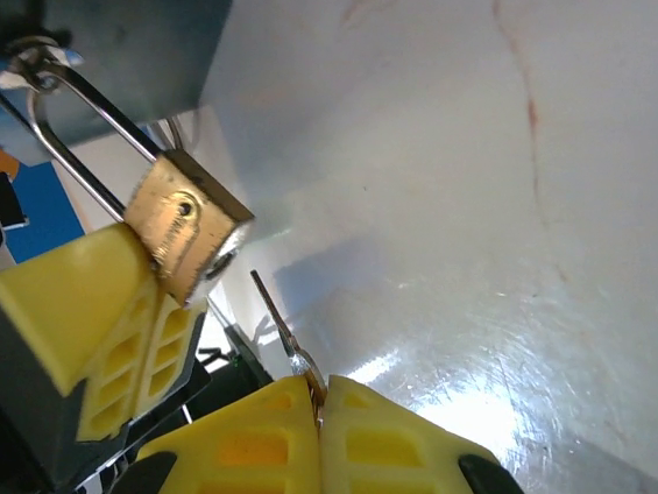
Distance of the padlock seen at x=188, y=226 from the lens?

10.4 cm

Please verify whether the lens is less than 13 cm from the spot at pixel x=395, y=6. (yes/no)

yes

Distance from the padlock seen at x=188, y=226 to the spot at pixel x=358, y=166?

4.2 cm

